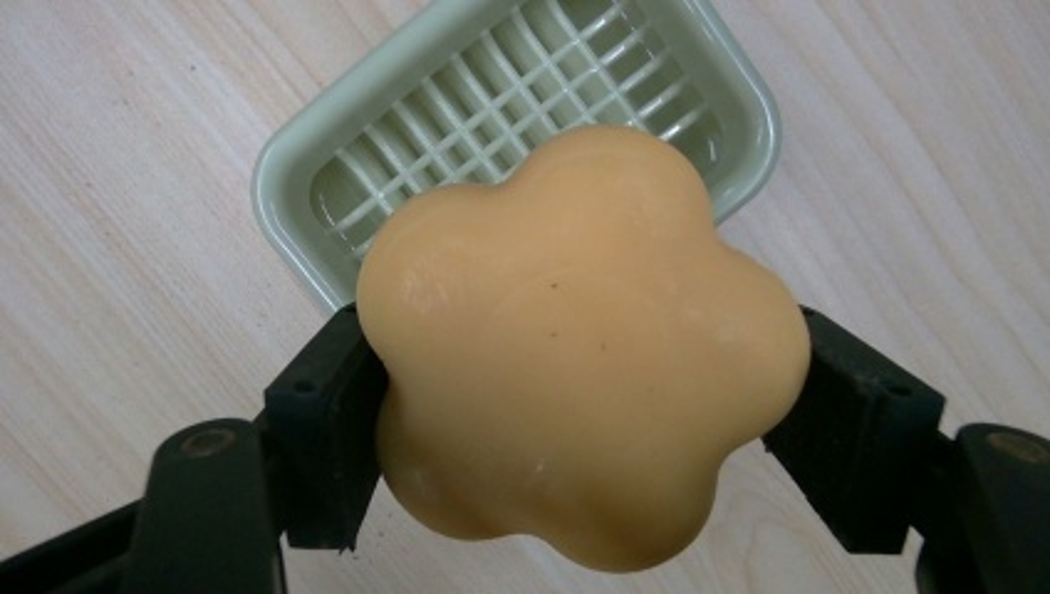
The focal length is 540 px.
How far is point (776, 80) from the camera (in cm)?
16.3
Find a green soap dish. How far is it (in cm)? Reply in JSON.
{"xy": [496, 73], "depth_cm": 14.9}
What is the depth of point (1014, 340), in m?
0.174
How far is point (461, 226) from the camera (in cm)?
7.1
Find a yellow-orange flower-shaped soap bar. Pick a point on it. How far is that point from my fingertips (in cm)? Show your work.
Where the fingertips would meet: at (566, 328), depth ≈ 11.2 cm
Yellow-orange flower-shaped soap bar: at (588, 340), depth ≈ 6.8 cm
Ahead = object depth - fingertip depth = 6.8 - 11.2 = -4.4 cm
Right of the fingertips ≈ -0.1 cm
Down from the fingertips ≈ -0.1 cm
Straight-line distance = sqrt(ahead^2 + right^2 + down^2) = sqrt((-4.4)^2 + (-0.1)^2 + (-0.1)^2) = 4.4 cm
